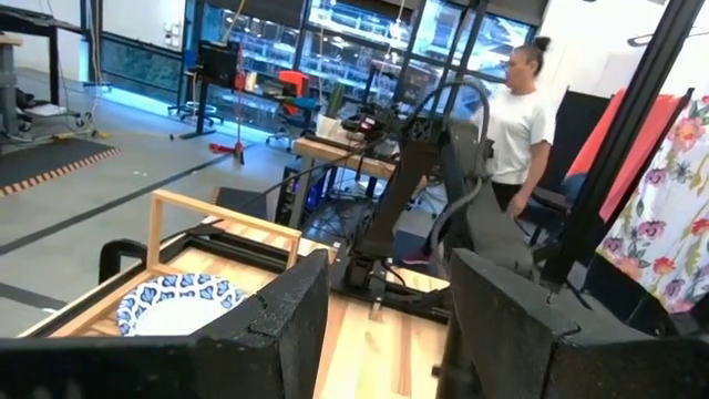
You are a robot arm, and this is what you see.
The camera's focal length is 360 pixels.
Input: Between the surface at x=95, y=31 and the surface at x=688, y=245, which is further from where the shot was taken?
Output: Of the surface at x=688, y=245 and the surface at x=95, y=31, the one farther from the camera is the surface at x=95, y=31.
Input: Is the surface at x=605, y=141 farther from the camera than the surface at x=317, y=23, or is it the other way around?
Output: As for the surface at x=605, y=141 and the surface at x=317, y=23, the farther away is the surface at x=317, y=23.
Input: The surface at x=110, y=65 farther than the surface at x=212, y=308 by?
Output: Subtracting the depth of the surface at x=212, y=308 from that of the surface at x=110, y=65 gives 4.53 m.
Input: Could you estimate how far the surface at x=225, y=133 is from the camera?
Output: The range from the camera to the surface at x=225, y=133 is 5.30 m.
